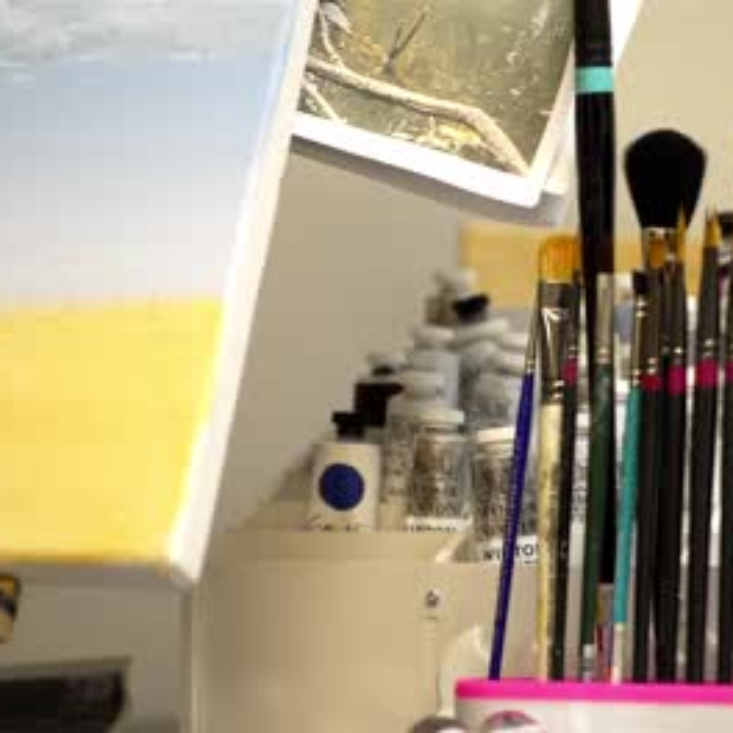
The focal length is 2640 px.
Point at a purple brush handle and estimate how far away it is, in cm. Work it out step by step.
Pixel: (512, 520)
Edge pixels: (495, 678), (528, 373)
Size in the image = √((528 − 495)² + (678 − 373)²) = 307 px
Actual size ≈ 8.7 cm
Distance from the camera = focal length × actual size / size in the image = 2640 × 8.7 / 307 = 74.8 cm
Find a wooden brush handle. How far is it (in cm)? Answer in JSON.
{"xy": [728, 517], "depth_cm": 69.3}
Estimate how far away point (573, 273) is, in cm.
74.3
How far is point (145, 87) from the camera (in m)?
0.721
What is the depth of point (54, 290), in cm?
68.8
